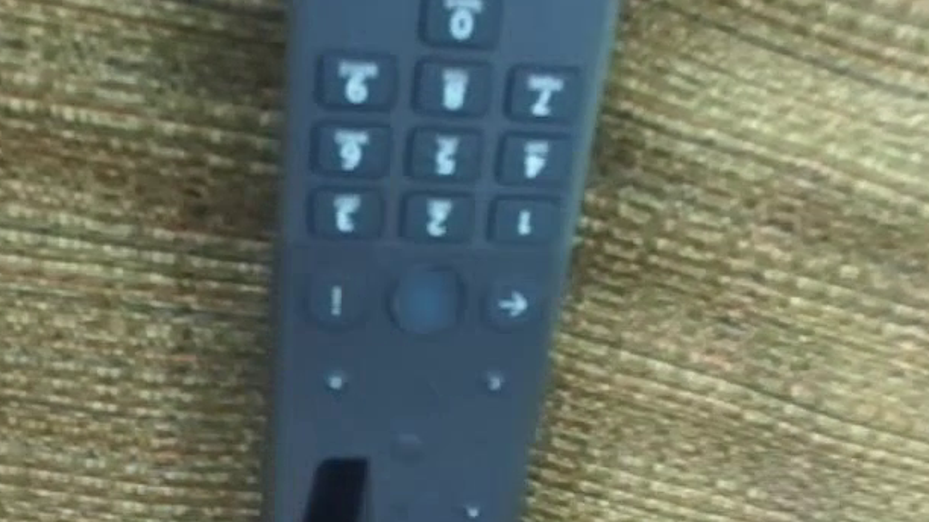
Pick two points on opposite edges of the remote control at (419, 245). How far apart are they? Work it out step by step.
Real size ≈ 4.4 cm
Edges: (280, 238), (570, 254)
Size in the image = sqrt((570 - 280)^2 + (254 - 238)^2) = 290 px
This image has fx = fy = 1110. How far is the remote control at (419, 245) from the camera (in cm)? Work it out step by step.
Distance from the camera = focal length * real size / size in the image = 1110 * 4.4 / 290 = 16.8 cm
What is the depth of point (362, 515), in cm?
14.3
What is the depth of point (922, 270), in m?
0.20
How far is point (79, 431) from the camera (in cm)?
18.9
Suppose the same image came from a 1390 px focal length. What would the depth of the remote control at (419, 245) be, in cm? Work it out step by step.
Distance from the camera = focal length * real size / size in the image = 1390 * 4.4 / 290 = 21.1 cm
